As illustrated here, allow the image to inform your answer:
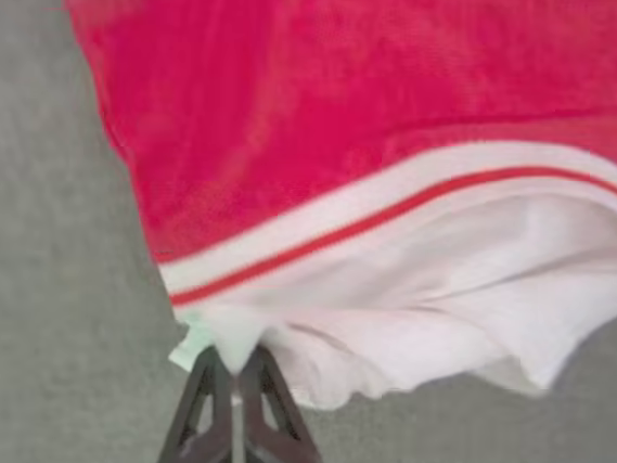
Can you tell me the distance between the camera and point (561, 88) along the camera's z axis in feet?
0.519

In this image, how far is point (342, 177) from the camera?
0.474ft

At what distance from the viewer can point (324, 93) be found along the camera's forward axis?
0.147m

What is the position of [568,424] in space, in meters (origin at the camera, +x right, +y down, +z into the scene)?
(0.084, 0.063, 0.178)

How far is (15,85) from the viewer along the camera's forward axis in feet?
0.437

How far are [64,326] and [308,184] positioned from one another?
3.12 inches

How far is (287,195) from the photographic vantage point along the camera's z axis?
0.141m

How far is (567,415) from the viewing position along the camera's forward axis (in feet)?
0.583

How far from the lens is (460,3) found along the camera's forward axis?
0.152 metres

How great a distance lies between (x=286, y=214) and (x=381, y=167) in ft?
0.093

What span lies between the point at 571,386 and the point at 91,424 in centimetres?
15.1

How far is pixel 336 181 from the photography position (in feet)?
0.472

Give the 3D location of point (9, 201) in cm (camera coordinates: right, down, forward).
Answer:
(-8.0, -0.9, 13.6)

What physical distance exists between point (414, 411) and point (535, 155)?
0.270ft

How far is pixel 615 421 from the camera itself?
0.595 ft

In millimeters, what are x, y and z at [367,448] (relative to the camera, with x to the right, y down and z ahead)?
(18, 69, 167)

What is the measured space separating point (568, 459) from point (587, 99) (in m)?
0.115

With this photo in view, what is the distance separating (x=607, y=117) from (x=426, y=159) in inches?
2.07
